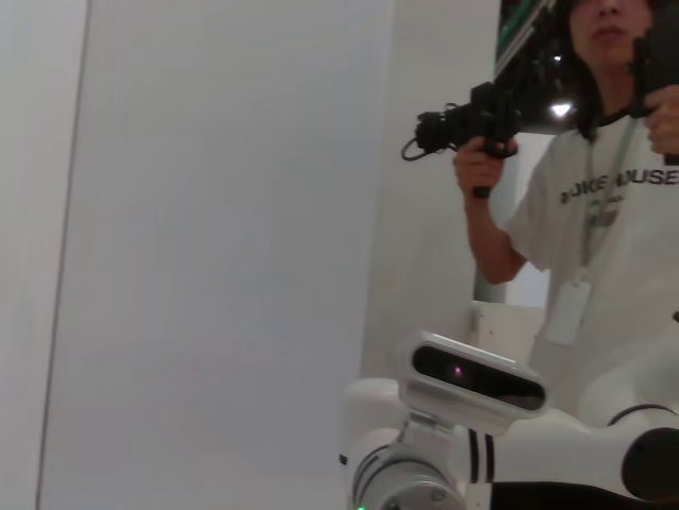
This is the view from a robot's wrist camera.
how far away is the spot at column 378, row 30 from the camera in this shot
0.864 m
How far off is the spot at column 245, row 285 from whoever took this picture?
0.827 m
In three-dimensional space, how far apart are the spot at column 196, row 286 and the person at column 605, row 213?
0.646 m
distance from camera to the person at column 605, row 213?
1.029 m
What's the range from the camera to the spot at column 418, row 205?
1.951 m
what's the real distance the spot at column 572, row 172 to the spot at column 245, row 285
0.612 m
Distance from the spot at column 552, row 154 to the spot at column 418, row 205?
0.810 m
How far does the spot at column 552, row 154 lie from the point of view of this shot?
1.152 m
